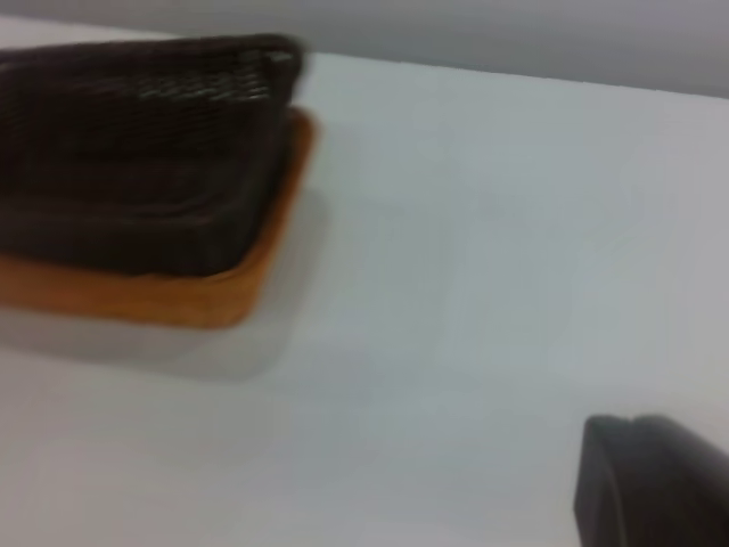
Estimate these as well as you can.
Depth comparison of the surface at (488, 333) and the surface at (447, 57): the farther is the surface at (447, 57).
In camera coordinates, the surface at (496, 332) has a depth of 0.517 m.
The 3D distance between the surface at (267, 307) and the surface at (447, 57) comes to 0.425 m.
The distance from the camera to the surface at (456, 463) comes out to 0.450 m.
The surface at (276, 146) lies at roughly 0.485 m from the camera.
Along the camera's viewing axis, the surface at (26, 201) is 0.432 m out.
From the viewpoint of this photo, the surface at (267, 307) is 0.542 m away.
